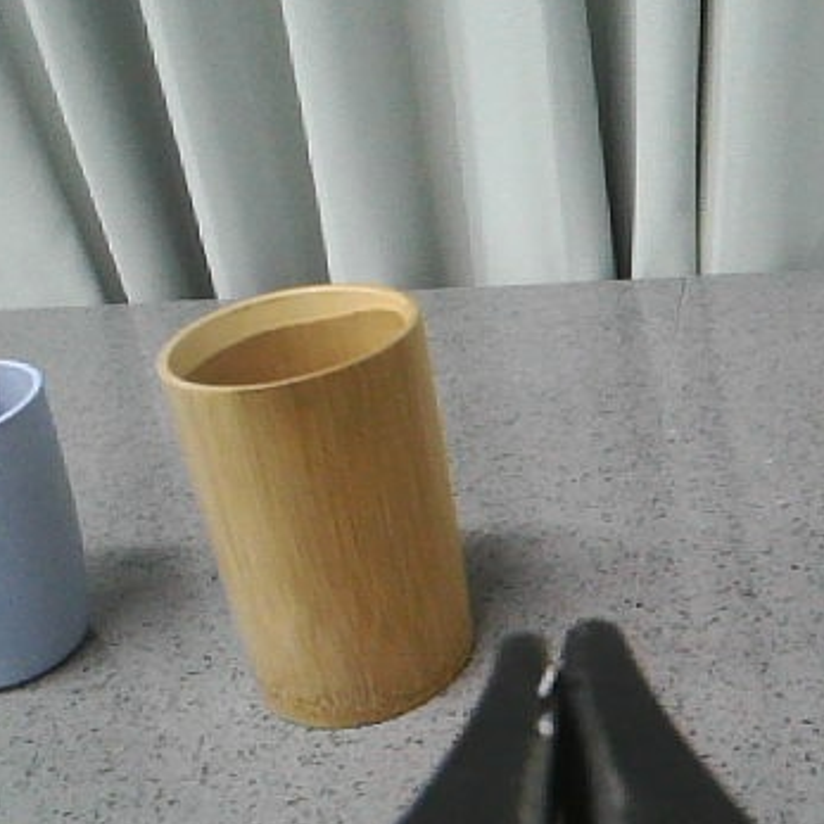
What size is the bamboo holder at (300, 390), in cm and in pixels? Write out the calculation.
Real span ≈ 14.8 cm
Edges: (273, 292), (403, 712)
Span in pixels = √((403 - 273)² + (712 - 292)²) = 440 px
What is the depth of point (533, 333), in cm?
67.1
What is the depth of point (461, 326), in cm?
69.4
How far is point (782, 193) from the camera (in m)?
0.699
